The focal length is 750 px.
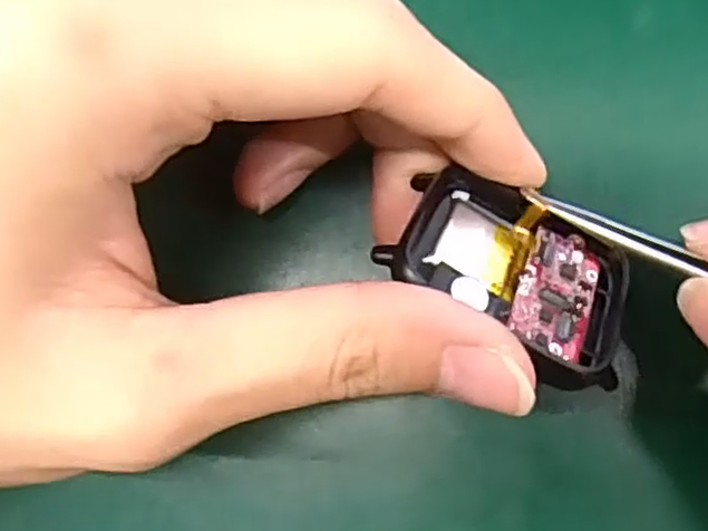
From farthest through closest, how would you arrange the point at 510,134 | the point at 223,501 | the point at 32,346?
the point at 223,501 > the point at 510,134 > the point at 32,346

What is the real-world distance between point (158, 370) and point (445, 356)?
0.045 m

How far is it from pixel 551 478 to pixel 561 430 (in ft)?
0.033

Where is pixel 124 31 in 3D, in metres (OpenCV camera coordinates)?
(-0.030, -0.031, 0.099)

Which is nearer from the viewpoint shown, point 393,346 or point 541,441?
point 393,346

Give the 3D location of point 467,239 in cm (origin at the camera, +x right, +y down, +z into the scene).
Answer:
(2.2, -0.5, 14.4)

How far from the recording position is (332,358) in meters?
0.120

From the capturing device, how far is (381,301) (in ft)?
0.395

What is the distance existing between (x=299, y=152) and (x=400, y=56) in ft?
0.135

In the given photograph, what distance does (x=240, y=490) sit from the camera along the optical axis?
15.9 cm

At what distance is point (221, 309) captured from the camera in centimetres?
12.1

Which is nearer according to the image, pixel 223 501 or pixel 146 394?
pixel 146 394

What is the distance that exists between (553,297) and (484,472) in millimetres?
42

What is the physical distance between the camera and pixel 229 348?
11.9cm

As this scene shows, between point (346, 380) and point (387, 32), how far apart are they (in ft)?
0.183

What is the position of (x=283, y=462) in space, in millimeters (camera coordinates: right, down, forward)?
(-15, 41, 157)

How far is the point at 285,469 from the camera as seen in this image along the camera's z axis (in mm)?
157

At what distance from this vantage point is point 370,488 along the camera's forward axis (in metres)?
0.155

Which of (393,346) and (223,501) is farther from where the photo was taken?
(223,501)

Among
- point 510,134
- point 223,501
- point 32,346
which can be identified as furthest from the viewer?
point 223,501

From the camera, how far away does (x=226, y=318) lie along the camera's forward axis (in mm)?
120

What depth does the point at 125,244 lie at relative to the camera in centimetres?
12.0

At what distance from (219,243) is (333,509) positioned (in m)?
0.065
